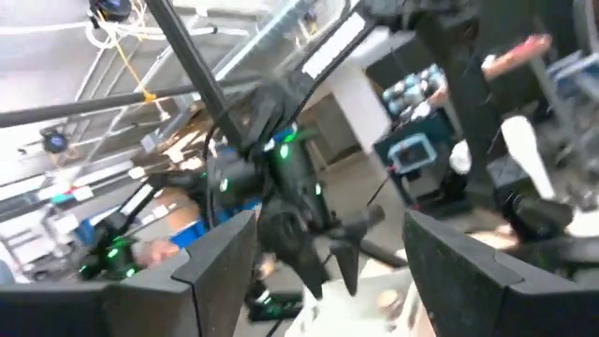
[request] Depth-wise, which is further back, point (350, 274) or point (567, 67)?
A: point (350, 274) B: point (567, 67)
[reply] B: point (567, 67)
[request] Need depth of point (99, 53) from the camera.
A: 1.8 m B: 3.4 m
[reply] B: 3.4 m
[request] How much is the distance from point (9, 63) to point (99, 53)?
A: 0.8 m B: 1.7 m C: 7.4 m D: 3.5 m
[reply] A: 0.8 m
